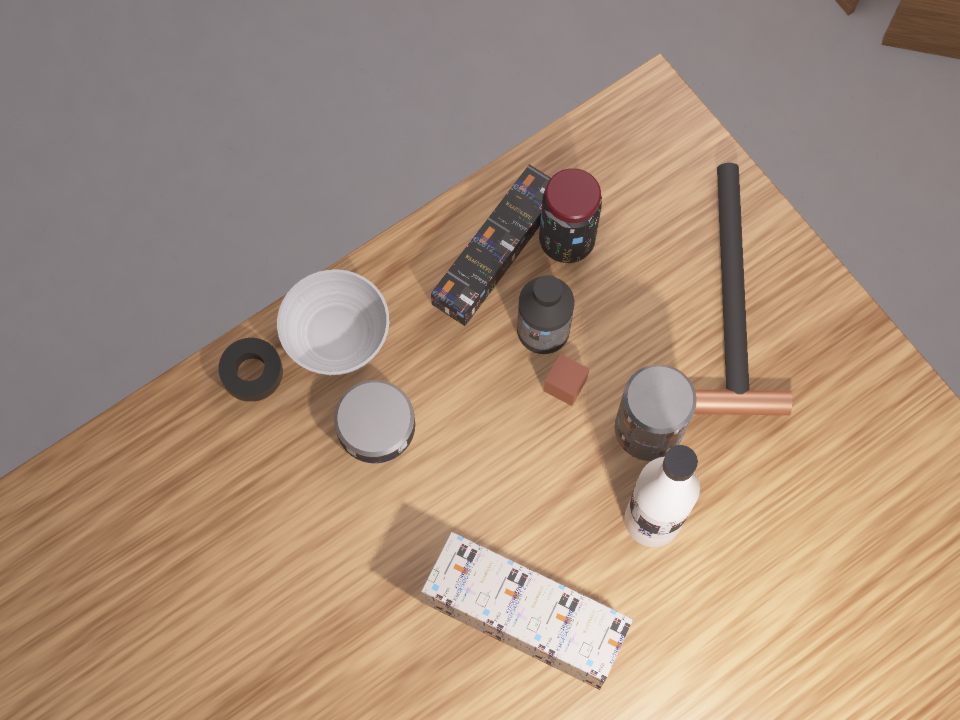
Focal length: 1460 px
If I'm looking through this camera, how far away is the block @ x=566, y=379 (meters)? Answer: Roughly 1.6 m from the viewpoint.
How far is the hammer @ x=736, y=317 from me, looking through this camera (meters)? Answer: The hammer @ x=736, y=317 sits about 1.6 m away.
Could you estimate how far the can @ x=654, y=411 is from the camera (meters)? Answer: It's about 1.5 m away.
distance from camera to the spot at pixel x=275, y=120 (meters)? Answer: Looks like 2.6 m.
